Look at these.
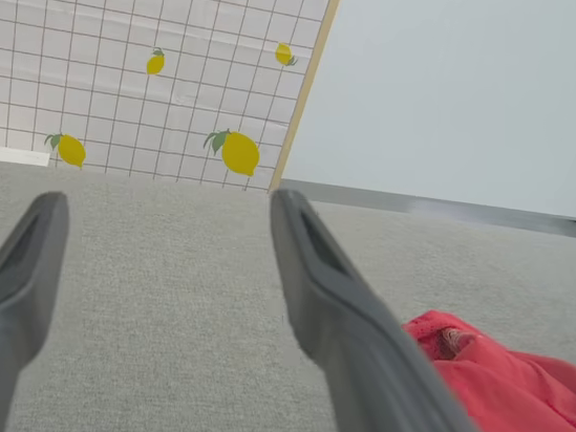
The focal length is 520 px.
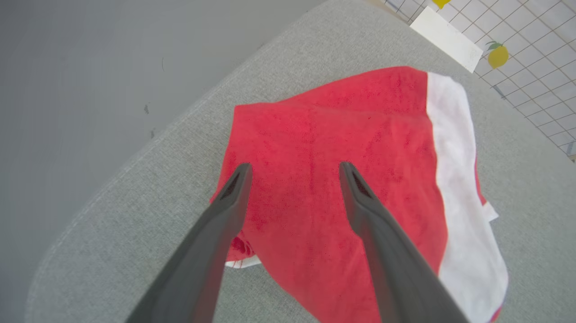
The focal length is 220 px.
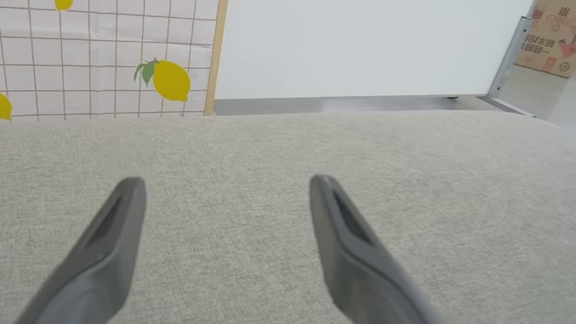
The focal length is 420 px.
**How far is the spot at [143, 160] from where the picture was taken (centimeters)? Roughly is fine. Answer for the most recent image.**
26 cm.

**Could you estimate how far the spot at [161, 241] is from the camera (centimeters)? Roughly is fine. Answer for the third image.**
It's 20 cm away.

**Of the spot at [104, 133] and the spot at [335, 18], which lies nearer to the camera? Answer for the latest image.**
The spot at [104, 133] sits closer.

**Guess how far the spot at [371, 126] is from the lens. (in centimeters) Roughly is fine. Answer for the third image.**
The depth is 42 cm.

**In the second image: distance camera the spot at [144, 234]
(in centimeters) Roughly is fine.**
Maybe 18 cm.

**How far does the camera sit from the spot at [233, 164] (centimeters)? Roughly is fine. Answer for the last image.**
Somewhere near 29 cm.

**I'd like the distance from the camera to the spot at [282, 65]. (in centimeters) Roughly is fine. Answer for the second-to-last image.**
I'd estimate 21 cm.

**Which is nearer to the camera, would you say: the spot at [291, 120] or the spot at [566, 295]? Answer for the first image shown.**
I'd say the spot at [566, 295].

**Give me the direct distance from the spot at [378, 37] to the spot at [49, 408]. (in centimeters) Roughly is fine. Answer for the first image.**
Around 111 cm.

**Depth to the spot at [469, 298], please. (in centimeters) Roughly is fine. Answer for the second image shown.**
13 cm from the camera.

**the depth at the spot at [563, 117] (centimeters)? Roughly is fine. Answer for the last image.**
About 188 cm from the camera.

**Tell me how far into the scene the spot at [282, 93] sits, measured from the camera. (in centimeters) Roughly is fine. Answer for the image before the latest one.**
Roughly 21 cm.

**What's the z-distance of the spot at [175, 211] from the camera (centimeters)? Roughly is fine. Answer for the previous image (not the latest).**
Around 18 cm.

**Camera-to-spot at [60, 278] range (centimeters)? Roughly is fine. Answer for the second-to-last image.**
Estimated at 16 cm.

